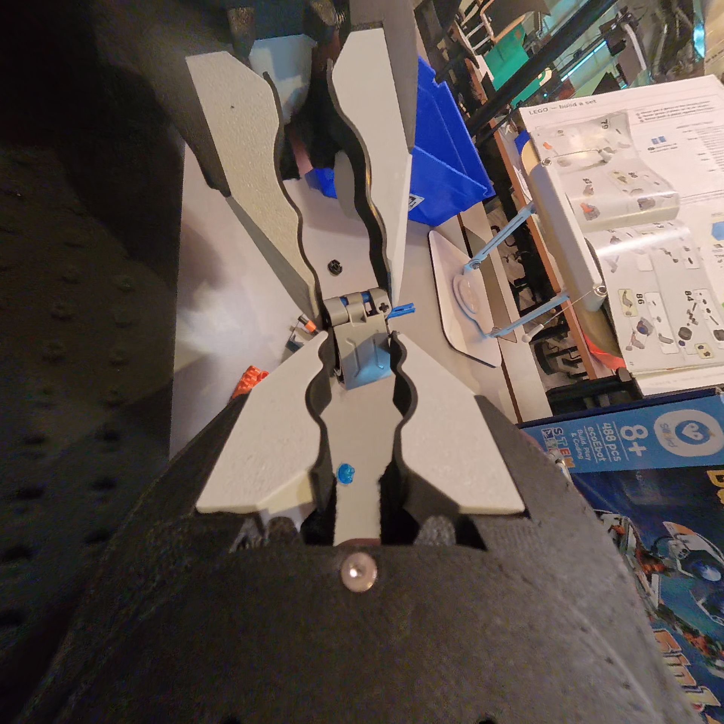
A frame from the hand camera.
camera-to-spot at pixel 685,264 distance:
34.6 centimeters
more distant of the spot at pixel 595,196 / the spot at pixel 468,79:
The spot at pixel 468,79
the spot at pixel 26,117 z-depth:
16.8 centimeters
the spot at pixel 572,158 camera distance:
40.6 centimeters
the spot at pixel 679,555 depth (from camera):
28.3 centimeters
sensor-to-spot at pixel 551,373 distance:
317.4 centimeters
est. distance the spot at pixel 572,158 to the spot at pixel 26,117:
54.2 centimeters
